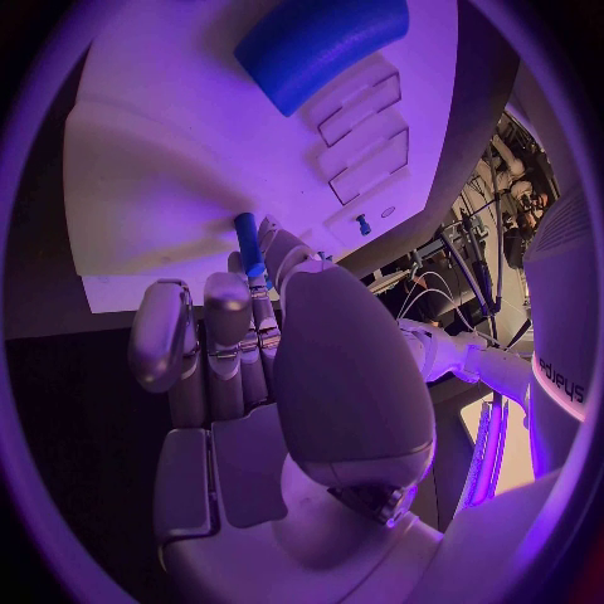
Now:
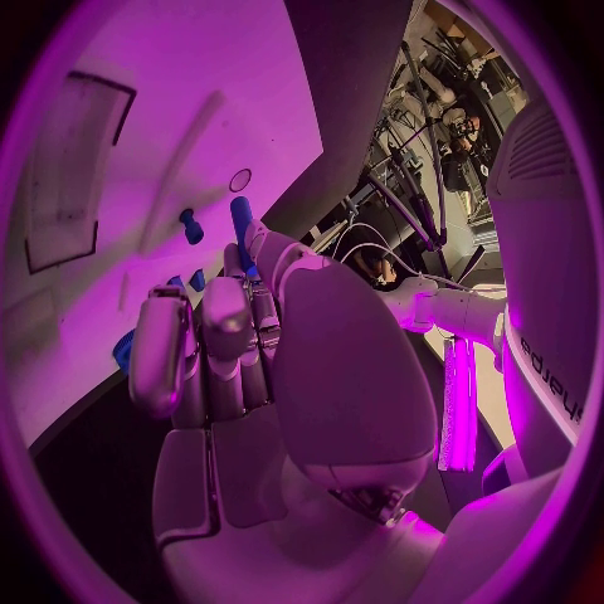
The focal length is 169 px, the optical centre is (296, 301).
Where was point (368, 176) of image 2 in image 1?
[440, 234]
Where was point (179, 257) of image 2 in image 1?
[333, 238]
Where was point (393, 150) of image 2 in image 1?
[464, 216]
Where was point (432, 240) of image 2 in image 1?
[487, 306]
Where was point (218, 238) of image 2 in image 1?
[352, 240]
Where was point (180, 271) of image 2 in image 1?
[324, 249]
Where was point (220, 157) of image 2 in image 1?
[389, 193]
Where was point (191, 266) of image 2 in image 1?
[329, 250]
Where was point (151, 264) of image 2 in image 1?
[322, 232]
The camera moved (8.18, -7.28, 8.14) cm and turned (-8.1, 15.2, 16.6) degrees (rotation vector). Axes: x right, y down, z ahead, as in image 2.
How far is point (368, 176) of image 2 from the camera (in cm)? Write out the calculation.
In image 1: (440, 234)
Lens distortion: too large to triangulate
Depth by eye ≈ 48.4 cm
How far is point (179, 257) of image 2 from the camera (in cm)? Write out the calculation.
In image 1: (333, 238)
Lens distortion: too large to triangulate
Depth by eye ≈ 14.4 cm
